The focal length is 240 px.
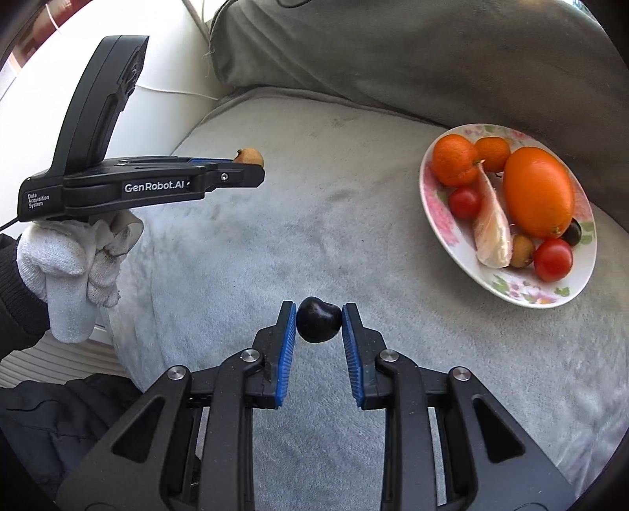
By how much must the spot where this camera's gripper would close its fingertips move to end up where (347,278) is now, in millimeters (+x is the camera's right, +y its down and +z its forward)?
(22, -14, 52)

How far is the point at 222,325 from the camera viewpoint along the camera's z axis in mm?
190

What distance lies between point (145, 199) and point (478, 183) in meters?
0.217

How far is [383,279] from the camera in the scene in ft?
0.568

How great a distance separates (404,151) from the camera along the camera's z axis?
22.2 centimetres

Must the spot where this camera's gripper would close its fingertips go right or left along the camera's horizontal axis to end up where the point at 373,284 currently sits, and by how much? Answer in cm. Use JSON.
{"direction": "right", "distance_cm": 4.1}

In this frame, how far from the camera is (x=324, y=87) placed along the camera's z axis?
0.953 feet

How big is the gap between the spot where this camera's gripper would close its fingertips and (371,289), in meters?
0.059

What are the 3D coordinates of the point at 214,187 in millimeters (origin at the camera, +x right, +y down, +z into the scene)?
(-68, -41, 147)

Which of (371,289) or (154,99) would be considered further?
(154,99)

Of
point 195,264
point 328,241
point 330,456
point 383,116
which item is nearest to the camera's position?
point 330,456

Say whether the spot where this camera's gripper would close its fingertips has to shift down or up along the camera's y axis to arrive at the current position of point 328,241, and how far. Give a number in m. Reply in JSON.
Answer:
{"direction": "up", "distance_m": 0.042}

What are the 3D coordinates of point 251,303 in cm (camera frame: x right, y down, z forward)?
(-5.4, 4.5, 19.2)

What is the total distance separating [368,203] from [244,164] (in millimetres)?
109

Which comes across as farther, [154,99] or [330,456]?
[154,99]

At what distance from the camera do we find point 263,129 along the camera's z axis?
12.11 inches

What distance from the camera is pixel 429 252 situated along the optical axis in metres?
0.172

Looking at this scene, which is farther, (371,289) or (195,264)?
(195,264)

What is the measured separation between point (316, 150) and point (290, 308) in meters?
0.199

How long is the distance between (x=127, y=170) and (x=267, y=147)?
0.218 meters

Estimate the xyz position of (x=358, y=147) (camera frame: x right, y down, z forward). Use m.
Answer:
(0.045, -0.108, 0.240)

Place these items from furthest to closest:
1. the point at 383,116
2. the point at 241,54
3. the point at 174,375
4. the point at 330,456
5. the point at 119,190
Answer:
1. the point at 241,54
2. the point at 383,116
3. the point at 330,456
4. the point at 119,190
5. the point at 174,375

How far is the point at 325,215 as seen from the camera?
0.213 metres

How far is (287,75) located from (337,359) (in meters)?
0.380

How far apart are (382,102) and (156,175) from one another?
0.267 meters

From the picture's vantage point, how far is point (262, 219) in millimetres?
232

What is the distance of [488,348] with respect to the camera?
12.6 cm
